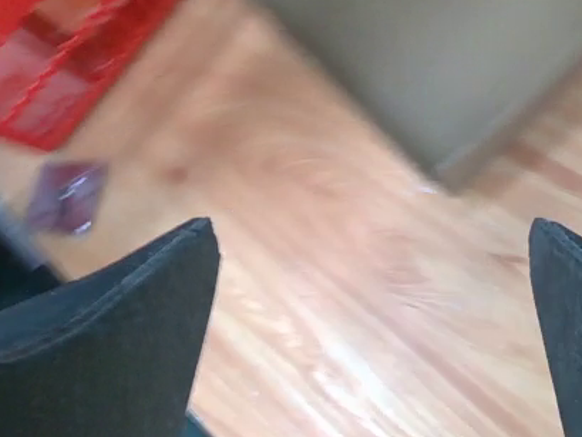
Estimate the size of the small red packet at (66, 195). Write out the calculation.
Physical span ≈ 5.7 cm
Opposite edges: (56, 232), (76, 162)
Span in pixels = √((76 - 56)² + (232 - 162)²) = 73 px
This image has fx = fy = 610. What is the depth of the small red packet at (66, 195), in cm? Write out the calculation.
Distance = focal length × physical span / span in pixels = 610 × 5.7 / 73 = 47.6 cm
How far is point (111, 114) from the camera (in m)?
0.500
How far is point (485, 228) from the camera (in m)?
0.381
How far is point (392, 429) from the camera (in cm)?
35.7
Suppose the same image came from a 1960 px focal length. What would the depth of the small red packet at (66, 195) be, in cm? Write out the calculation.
Distance = focal length × physical span / span in pixels = 1960 × 5.7 / 73 = 153.0 cm
